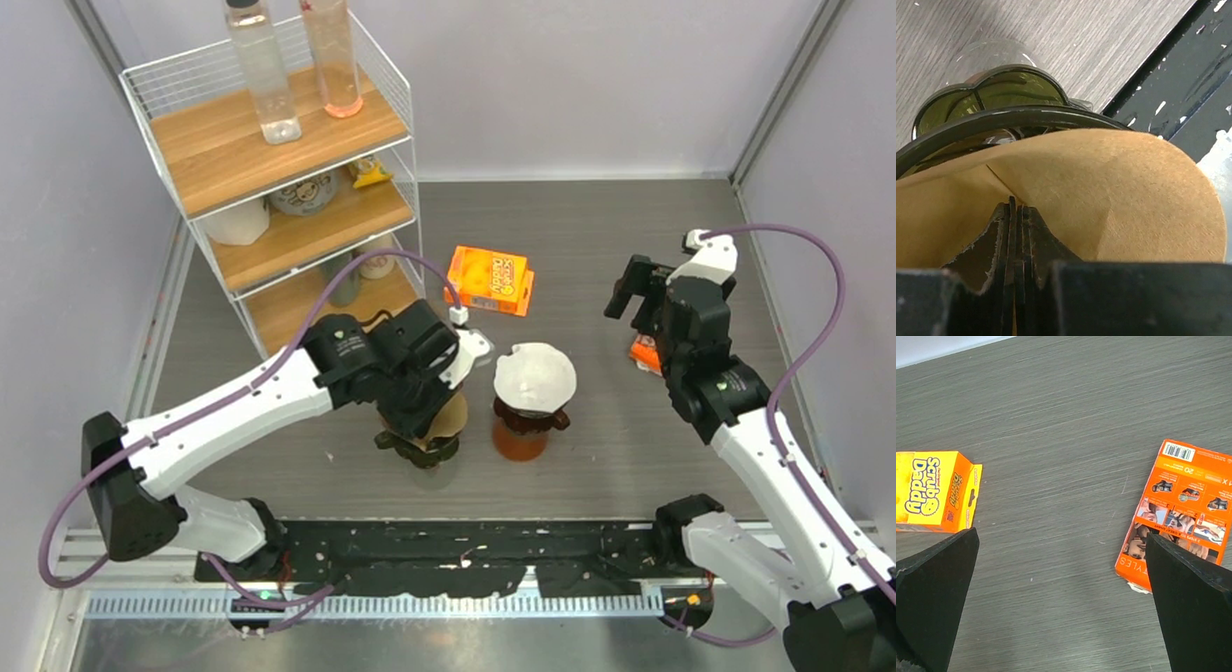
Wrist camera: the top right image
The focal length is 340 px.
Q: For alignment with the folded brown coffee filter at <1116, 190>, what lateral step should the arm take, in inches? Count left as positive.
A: -1.3
